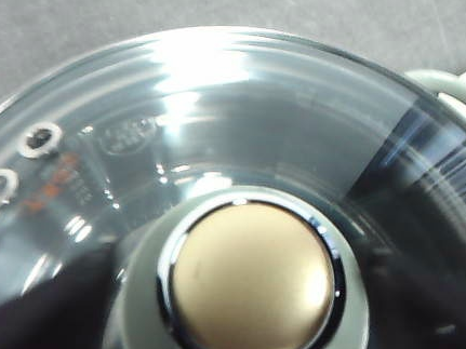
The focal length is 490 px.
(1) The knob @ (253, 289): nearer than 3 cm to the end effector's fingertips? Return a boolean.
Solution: False
